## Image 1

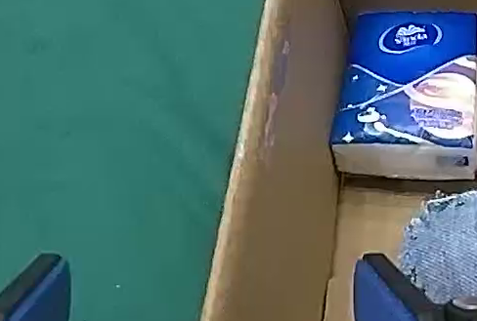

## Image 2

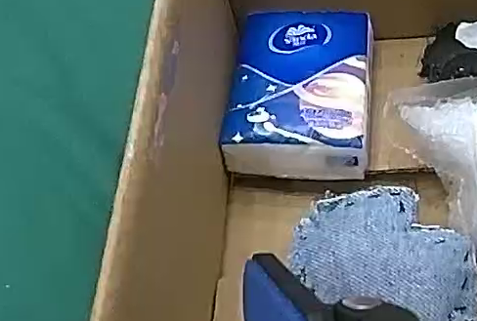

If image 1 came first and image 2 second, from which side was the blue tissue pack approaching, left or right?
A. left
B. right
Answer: B. right
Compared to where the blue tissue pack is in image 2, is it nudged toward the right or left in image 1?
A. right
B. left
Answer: A. right
